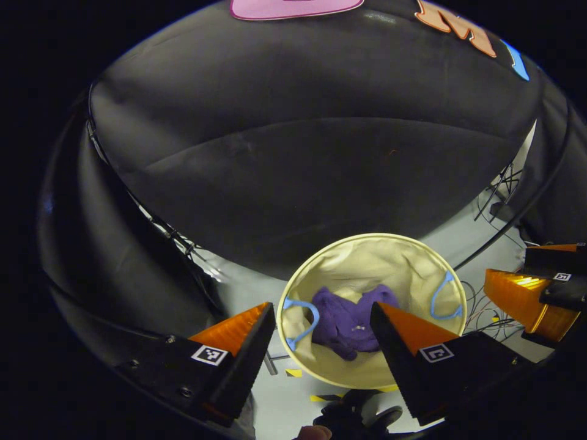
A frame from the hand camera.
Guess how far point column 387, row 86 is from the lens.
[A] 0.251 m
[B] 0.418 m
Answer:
A
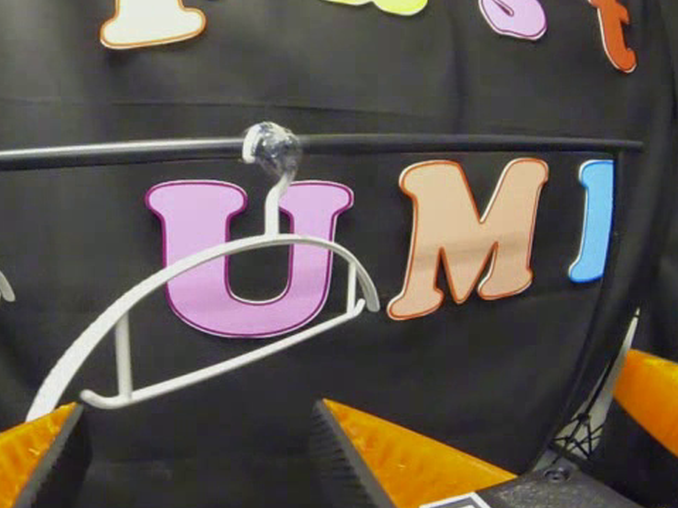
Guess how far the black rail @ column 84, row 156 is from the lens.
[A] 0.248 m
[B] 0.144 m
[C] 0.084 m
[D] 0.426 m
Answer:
A
